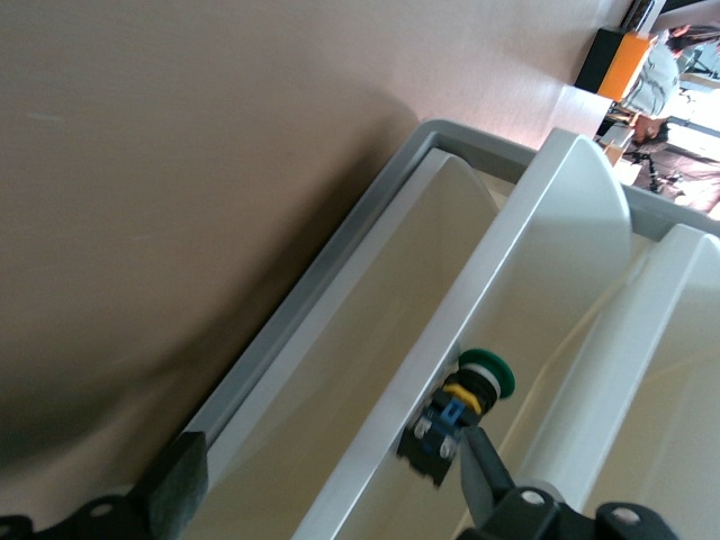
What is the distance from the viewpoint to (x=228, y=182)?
0.523ft

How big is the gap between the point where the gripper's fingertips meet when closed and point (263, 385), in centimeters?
5.6

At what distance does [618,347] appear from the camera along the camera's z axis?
0.189m

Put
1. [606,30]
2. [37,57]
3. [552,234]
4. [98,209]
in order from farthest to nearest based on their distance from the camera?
1. [606,30]
2. [552,234]
3. [98,209]
4. [37,57]

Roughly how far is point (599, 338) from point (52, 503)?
0.778 feet

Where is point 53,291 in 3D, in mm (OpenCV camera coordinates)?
(-89, 5, 123)

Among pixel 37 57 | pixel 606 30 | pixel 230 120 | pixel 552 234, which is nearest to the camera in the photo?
pixel 37 57

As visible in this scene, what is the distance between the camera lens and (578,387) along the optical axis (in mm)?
187

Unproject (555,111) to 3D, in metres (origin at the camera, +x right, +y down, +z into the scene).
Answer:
(0.264, -0.225, 0.597)

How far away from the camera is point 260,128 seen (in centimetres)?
15.9

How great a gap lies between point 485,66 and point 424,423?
0.256 metres

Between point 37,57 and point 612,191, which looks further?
point 612,191

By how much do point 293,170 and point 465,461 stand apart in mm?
132

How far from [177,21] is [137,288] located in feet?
0.275

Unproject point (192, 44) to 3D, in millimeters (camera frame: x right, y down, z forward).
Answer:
(-48, -65, 122)

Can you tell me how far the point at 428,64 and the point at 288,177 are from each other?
0.114 m

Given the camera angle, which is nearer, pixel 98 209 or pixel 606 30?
pixel 98 209

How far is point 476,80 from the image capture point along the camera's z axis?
0.308 m

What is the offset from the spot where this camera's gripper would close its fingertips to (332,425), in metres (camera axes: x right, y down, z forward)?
(-0.006, 0.015, 0.059)

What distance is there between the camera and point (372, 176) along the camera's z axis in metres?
0.250

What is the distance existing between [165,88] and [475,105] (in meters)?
0.262

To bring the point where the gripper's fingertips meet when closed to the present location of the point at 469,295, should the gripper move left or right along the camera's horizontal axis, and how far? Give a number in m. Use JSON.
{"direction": "right", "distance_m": 0.053}

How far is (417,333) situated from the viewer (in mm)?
253

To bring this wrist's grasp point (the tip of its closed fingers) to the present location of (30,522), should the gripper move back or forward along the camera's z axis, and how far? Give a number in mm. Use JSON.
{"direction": "back", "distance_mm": 65}

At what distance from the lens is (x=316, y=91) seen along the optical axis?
0.176 metres

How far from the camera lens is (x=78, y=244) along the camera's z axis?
0.123 m
